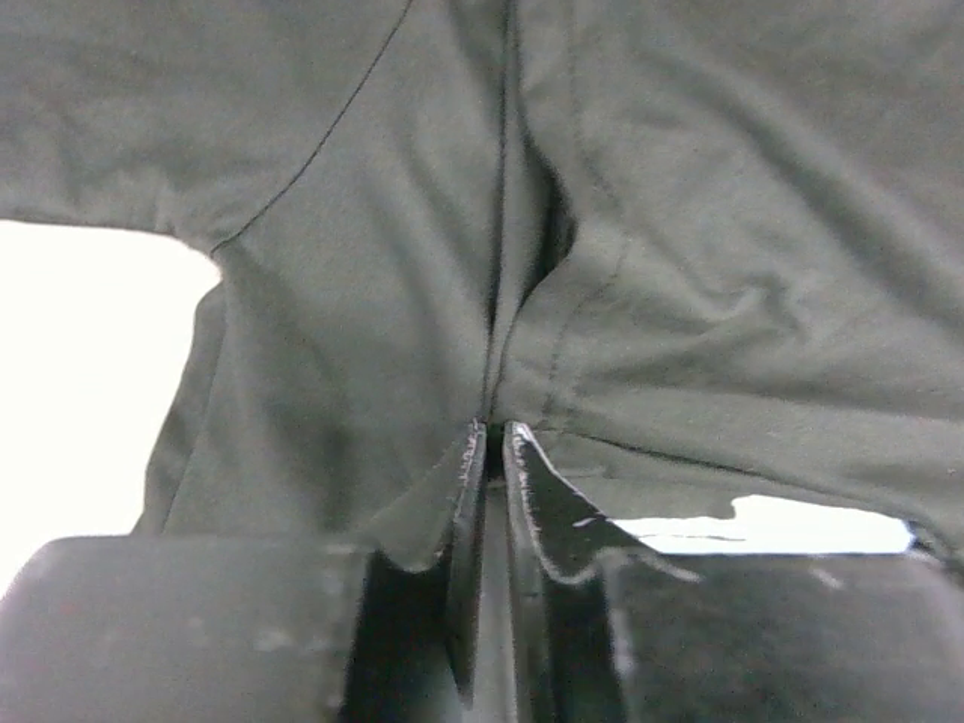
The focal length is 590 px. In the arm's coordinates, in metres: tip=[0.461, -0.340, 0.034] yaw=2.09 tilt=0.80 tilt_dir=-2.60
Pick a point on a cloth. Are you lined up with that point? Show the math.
Cloth: at (654, 232)
Spot straight below the gripper: (494, 431)
Offset right in the picture ≈ 0.041 m
Offset up in the picture ≈ 0.052 m
Picture right, in the arm's axes = (cos(yaw), sin(yaw)) = (cos(2.09), sin(2.09)) = (-0.496, 0.868)
Picture up, in the arm's axes = (-sin(yaw), cos(yaw)) = (-0.868, -0.496)
Move = offset right * picture right + offset up * picture up = 0.041 * (-0.496, 0.868) + 0.052 * (-0.868, -0.496) = (-0.065, 0.010) m
Goal = tip + move = (0.461, -0.340) + (-0.065, 0.010) = (0.396, -0.330) m
Distance to move = sqrt((-0.065)^2 + 0.010^2) = 0.066 m
Lined up (within 0.02 m)? 0.066 >= 0.02, so no
